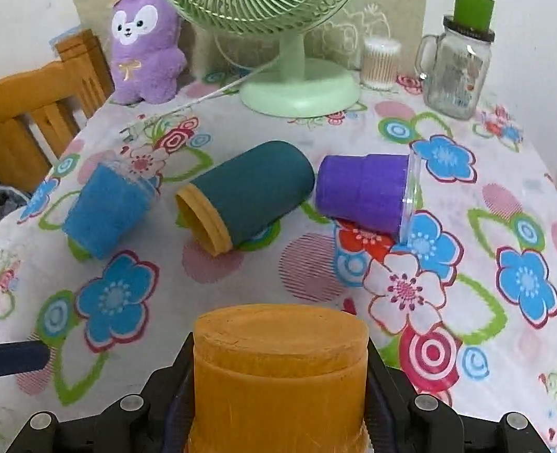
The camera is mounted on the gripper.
Question: Estimate the camera's range to the wooden chair. Report lengths in centimetres. A rough figure will do. Digits only. Not visible? Then just say 'not visible'.
Answer: 59

Question: Is it more than 90 centimeters from the camera to the purple plush toy? Not visible? Then just say 'not visible'.
Answer: no

Question: Can you see whether the spot at (196, 287) or the orange cup is farther from the camera? Not visible? Then just say 'not visible'.
Answer: spot at (196, 287)

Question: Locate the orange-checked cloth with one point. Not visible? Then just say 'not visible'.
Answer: not visible

